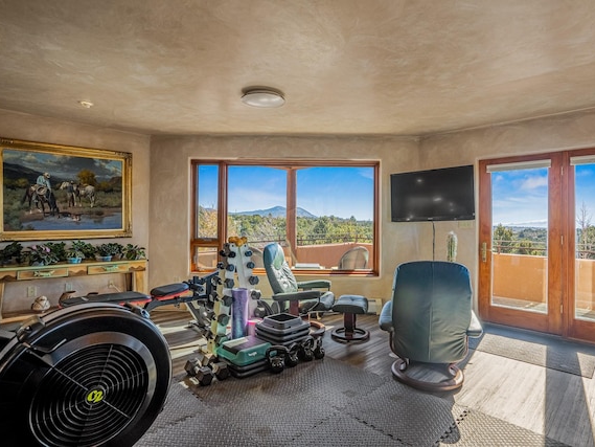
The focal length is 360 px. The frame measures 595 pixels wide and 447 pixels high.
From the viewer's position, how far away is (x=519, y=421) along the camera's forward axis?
2.29 metres

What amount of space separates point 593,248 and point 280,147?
3.88 metres

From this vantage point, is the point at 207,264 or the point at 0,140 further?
the point at 207,264

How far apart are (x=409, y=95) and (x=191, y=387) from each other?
314 centimetres

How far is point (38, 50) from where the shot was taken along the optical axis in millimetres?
2519

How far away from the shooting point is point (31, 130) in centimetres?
415

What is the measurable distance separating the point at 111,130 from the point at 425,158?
425 cm

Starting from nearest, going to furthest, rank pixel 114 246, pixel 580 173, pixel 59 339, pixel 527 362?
pixel 59 339 → pixel 527 362 → pixel 580 173 → pixel 114 246

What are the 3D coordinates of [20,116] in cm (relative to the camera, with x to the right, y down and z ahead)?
(-310, -119, 407)

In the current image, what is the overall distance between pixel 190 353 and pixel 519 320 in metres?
3.76

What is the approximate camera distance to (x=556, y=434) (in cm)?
213

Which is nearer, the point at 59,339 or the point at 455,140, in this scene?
the point at 59,339

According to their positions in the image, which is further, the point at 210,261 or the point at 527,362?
the point at 210,261

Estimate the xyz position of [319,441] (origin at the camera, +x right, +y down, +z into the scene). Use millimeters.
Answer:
(131, 1289, 2103)

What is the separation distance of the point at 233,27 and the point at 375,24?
0.85m

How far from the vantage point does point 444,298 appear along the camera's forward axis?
2.57 metres

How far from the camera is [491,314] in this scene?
4.40 meters

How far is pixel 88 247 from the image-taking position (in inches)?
174

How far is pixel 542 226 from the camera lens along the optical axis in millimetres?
4057

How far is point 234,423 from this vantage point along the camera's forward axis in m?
2.28

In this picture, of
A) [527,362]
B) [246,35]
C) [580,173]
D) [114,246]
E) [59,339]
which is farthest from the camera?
[114,246]

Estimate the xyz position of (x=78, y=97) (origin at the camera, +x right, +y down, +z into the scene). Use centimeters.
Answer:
(-211, -121, 349)

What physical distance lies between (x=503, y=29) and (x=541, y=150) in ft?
7.88
